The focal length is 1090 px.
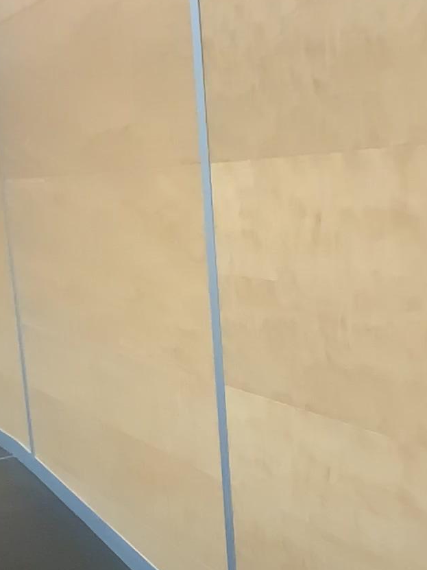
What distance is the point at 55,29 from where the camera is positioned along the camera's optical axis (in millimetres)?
3284

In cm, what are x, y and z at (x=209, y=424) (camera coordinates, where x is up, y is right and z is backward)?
(-34, -1, -262)

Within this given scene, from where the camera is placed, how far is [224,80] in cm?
237

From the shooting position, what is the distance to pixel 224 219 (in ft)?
8.02

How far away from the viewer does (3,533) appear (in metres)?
3.50

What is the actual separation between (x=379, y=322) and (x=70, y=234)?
163 centimetres

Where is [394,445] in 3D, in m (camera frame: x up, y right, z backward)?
(-0.29, 0.32, -1.94)

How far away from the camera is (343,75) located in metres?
1.97

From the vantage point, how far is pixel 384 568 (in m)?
2.00

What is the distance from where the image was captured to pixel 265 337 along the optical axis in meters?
2.33

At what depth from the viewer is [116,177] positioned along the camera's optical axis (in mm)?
2983

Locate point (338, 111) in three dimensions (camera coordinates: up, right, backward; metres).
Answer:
(0.30, 0.22, -2.00)

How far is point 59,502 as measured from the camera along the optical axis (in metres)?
3.75
